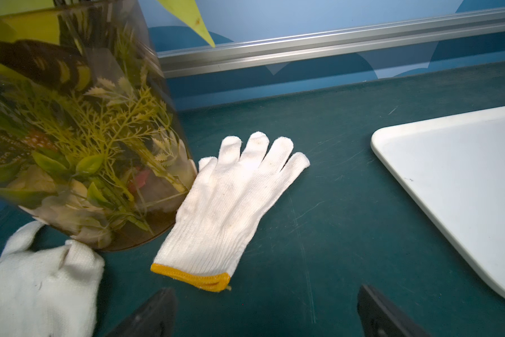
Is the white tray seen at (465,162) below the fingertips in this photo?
No.
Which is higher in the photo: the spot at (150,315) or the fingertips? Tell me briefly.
In the photo, the fingertips appear higher than the spot at (150,315).
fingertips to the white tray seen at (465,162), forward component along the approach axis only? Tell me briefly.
About 139 mm, forward only.
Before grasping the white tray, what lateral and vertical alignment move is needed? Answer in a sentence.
You'd go 228 mm right and 2 mm up.
